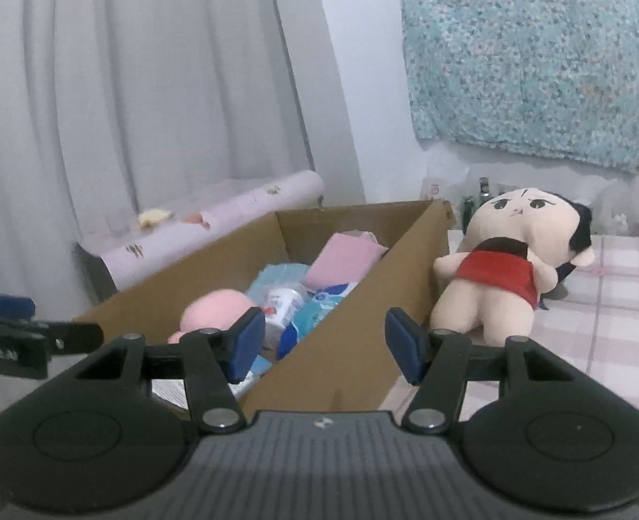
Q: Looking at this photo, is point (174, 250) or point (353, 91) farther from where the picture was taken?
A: point (353, 91)
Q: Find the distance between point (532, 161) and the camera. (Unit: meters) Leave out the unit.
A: 1.34
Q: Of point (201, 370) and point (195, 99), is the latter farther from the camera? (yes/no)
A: Yes.
